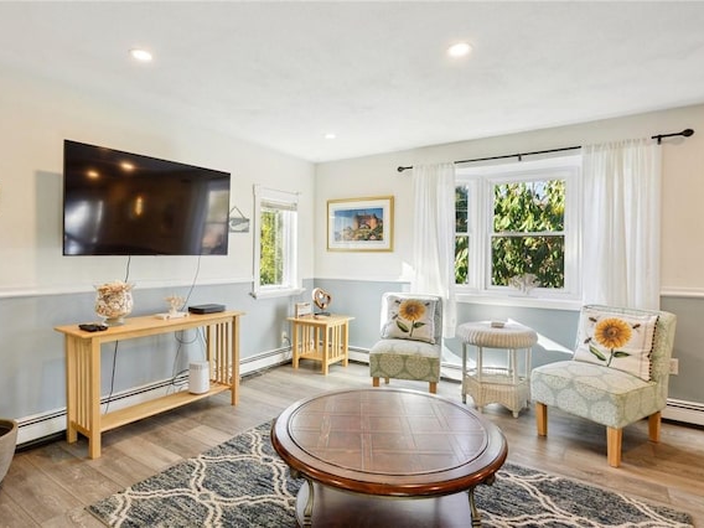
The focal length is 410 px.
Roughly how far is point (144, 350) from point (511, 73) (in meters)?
3.28

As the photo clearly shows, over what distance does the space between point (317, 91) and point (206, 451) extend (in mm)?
2465

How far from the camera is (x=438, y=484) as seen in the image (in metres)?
1.48

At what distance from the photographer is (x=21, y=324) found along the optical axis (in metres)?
2.56

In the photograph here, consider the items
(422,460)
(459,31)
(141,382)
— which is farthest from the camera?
(141,382)

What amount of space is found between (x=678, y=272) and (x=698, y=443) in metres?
1.20

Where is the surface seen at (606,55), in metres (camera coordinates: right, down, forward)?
(1.41, -1.16, 2.29)

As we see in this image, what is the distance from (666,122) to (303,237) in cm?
354

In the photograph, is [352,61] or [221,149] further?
[221,149]

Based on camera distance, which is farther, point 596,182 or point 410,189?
point 410,189

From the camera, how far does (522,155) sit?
3.70 metres

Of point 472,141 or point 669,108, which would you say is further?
point 472,141

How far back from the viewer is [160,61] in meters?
2.39

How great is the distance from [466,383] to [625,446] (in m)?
1.11

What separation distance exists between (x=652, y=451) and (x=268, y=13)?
3408 millimetres

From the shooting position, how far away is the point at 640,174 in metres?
3.18

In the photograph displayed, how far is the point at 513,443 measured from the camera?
276 cm

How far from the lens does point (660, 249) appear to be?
315 cm

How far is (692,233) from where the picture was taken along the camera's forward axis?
3063mm

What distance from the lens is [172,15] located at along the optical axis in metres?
1.93

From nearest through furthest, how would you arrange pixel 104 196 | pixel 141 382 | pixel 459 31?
pixel 459 31, pixel 104 196, pixel 141 382

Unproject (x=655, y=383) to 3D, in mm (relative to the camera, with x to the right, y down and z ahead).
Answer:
(1955, 772, 2664)

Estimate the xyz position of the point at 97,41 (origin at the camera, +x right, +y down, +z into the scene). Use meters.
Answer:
(-1.35, -1.18, 2.17)
